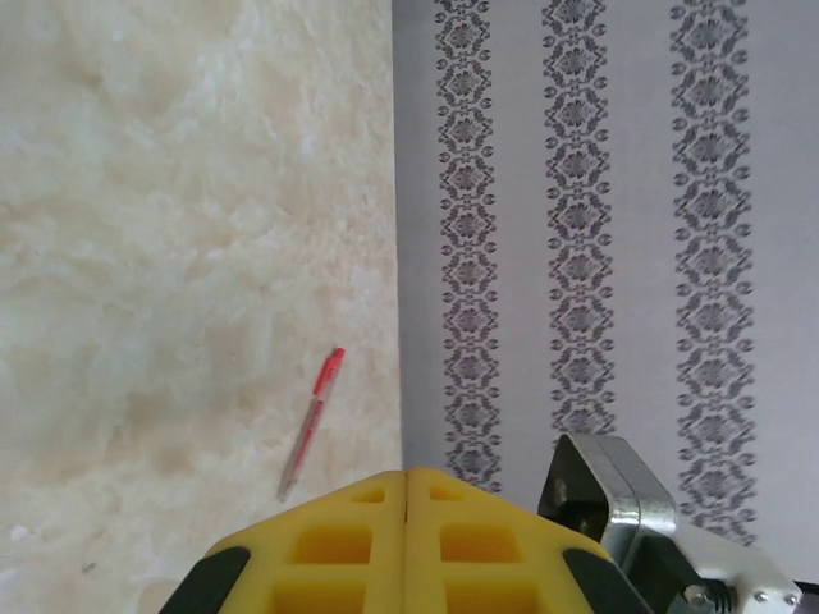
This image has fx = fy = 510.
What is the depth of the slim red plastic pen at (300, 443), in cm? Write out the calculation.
Real span ~ 13.8 cm
Endpoints: (280, 498), (338, 348)
Span in the image = sqrt((338 - 280)**2 + (498 - 348)**2) = 161 px
Depth = focal length * real span / span in the image = 510 * 13.8 / 161 = 43.7 cm
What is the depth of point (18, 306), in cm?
22.0
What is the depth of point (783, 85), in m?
0.50
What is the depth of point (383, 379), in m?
0.56
